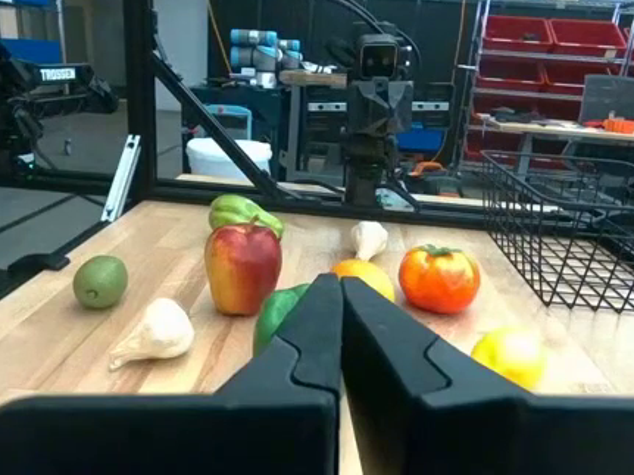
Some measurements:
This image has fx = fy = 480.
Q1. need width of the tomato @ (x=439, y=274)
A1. Side to side, the width of the tomato @ (x=439, y=274) is about 7.8cm.

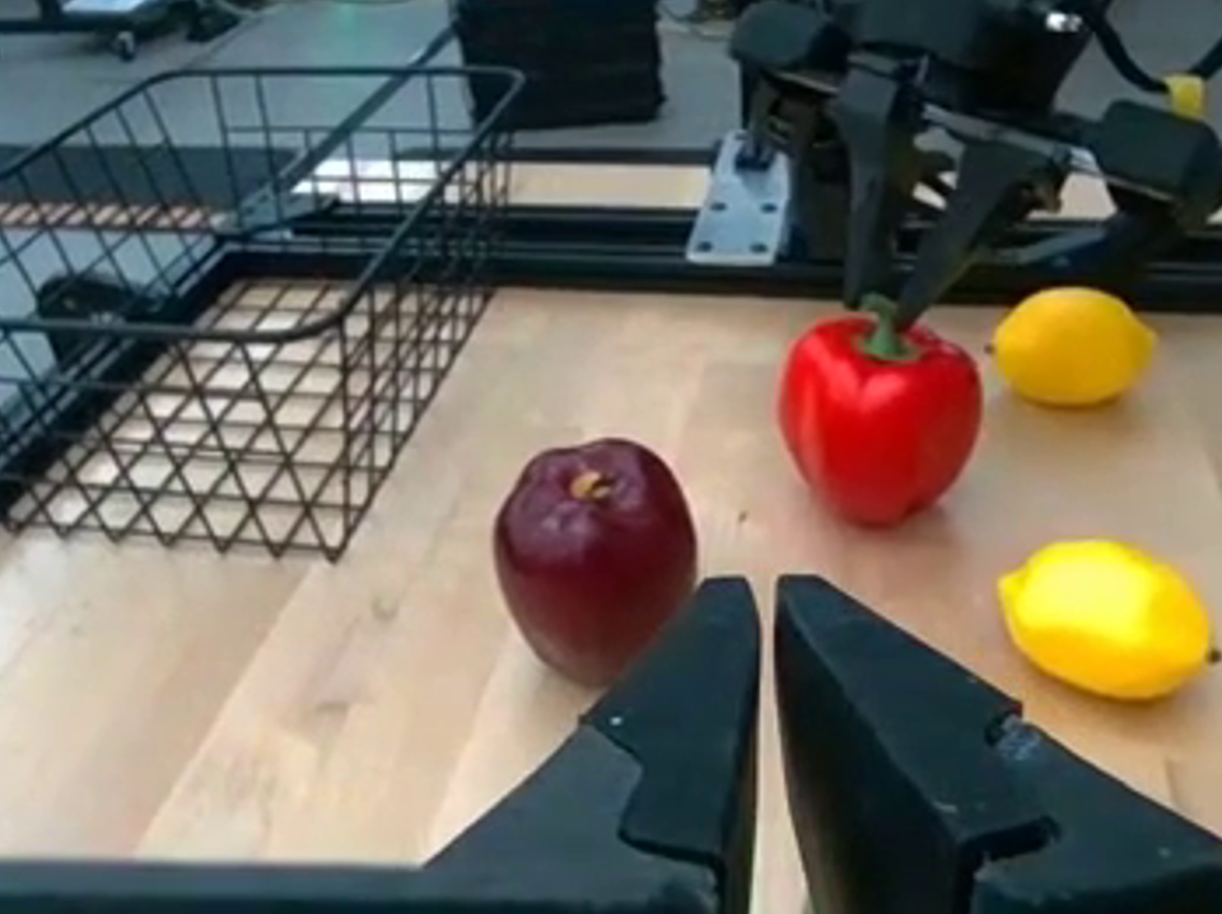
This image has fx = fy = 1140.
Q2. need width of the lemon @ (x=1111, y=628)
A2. Side to side, the width of the lemon @ (x=1111, y=628) is about 6.5cm.

